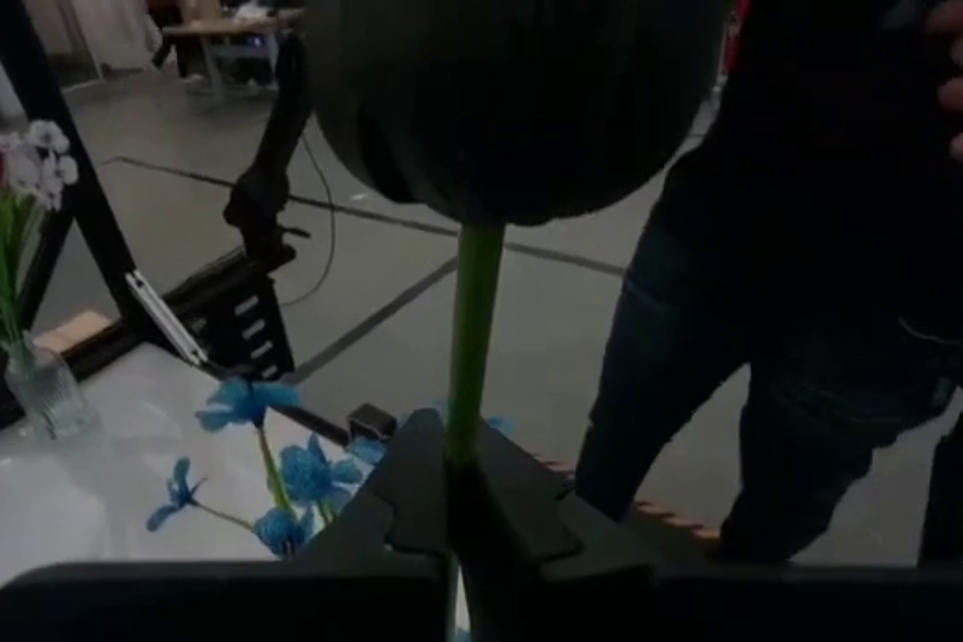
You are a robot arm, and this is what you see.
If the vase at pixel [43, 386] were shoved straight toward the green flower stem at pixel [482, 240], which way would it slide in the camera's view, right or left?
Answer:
Right
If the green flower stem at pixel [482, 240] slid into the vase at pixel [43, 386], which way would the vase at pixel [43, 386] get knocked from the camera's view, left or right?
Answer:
Left
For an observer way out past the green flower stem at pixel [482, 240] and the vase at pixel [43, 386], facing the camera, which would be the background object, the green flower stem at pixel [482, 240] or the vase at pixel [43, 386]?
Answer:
The green flower stem
